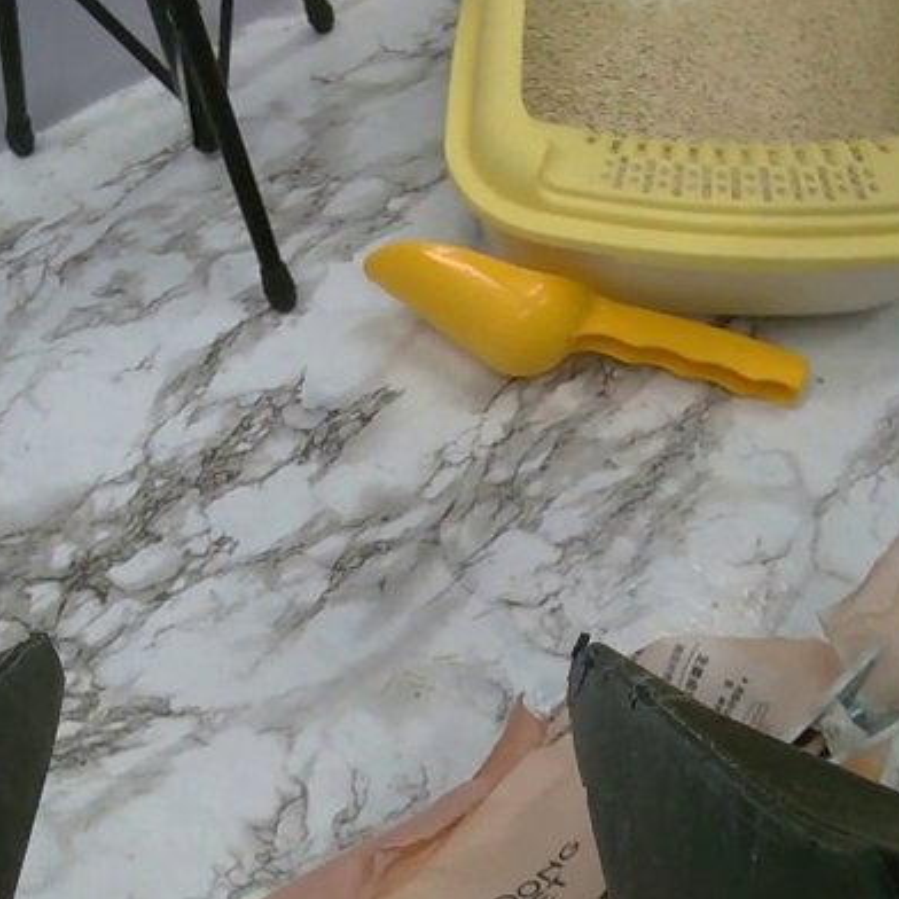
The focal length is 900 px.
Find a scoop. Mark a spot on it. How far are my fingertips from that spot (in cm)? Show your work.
Where the fingertips would meet: at (311, 663), depth ≈ 14.9 cm
Scoop: at (519, 319), depth ≈ 44.3 cm
Forward = object depth − fingertip depth = 44.3 − 14.9 = 29.4 cm
Right of the fingertips ≈ 9.0 cm
Down from the fingertips ≈ -13.2 cm
Total distance = √(forward² + right² + down²) = √(29.4² + 9.0² + (-13.2)²) = 33.5 cm
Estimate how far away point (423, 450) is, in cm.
47.6
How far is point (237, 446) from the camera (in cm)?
49.1
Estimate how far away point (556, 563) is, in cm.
44.1
